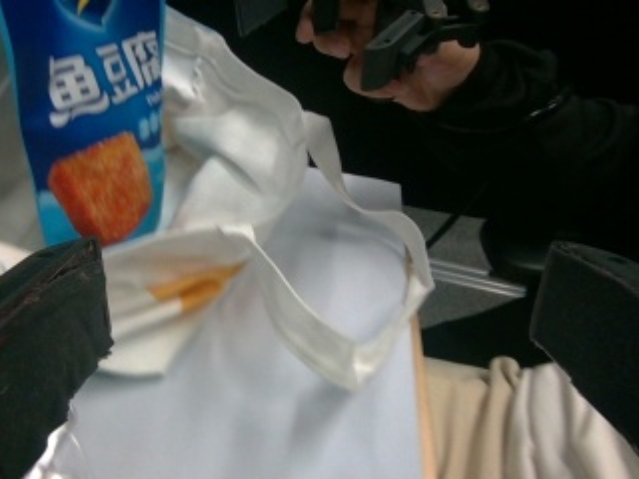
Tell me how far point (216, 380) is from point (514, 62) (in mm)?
314

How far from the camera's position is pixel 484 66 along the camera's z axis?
324 mm

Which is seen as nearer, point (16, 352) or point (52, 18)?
point (16, 352)

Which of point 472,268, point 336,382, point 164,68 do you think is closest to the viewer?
point 336,382

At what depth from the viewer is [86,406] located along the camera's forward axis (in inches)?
9.81

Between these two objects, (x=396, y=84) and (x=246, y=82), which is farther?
(x=246, y=82)

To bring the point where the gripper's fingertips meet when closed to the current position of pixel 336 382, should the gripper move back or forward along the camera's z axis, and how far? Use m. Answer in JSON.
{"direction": "forward", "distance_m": 0.098}

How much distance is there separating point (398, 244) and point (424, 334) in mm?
104

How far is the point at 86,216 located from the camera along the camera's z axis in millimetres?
293

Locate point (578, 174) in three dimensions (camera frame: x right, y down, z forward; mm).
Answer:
(222, -56, 395)

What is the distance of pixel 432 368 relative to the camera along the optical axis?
15.39 inches

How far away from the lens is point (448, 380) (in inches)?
14.53

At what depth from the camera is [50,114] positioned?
245mm

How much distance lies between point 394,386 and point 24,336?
0.276 meters

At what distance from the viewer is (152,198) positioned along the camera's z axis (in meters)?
0.352

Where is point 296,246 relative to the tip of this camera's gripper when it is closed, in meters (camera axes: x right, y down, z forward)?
(-0.021, -0.001, 0.283)

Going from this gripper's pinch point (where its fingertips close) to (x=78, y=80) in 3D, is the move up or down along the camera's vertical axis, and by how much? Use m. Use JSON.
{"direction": "up", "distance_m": 0.107}

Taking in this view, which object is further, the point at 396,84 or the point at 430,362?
the point at 430,362

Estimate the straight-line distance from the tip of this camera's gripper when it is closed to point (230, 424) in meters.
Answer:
0.188

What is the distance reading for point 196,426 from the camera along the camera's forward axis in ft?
0.837

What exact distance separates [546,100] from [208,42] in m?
0.290

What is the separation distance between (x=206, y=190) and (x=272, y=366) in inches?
6.30

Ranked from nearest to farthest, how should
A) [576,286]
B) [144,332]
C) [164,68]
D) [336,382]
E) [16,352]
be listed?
[16,352] → [576,286] → [336,382] → [144,332] → [164,68]

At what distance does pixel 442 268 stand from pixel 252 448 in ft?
3.894

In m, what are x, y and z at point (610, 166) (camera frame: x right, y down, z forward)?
(0.253, -0.064, 0.402)

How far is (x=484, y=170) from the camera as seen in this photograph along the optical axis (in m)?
0.387

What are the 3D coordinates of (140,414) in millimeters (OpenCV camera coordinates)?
(-108, 106, 253)
